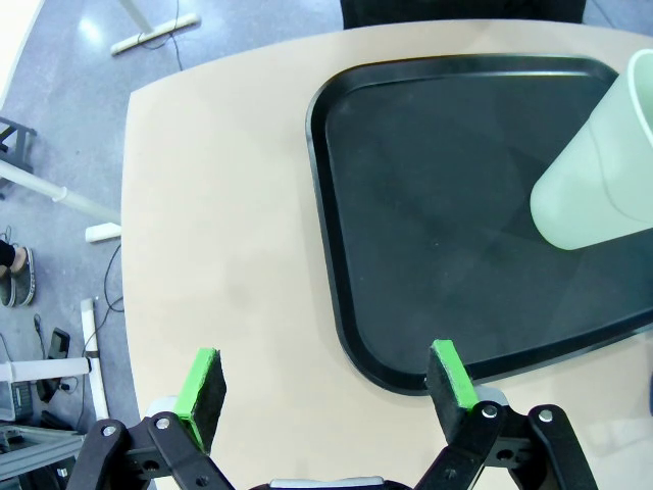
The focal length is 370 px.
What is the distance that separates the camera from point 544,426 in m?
0.084

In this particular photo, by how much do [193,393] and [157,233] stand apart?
230 mm

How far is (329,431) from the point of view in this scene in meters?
0.257

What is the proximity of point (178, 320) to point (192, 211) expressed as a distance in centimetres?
9.2

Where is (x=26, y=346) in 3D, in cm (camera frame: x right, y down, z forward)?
(-141.0, 44.5, 128.7)

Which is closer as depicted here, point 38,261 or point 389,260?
point 389,260

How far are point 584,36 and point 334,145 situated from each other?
0.327 m

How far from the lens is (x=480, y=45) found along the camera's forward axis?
0.299 metres

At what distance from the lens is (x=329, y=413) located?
25.9cm

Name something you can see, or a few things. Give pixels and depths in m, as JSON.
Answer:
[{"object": "bare table", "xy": [225, 245], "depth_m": 0.291}]

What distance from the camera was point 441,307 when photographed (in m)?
0.259

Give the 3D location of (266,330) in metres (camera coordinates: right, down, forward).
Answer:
(-0.045, 0.060, 0.275)

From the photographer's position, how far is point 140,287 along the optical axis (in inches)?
11.55

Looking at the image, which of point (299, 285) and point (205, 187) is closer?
point (299, 285)

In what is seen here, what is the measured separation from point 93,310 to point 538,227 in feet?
4.882

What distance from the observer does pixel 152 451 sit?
85 millimetres

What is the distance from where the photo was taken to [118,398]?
1184 mm
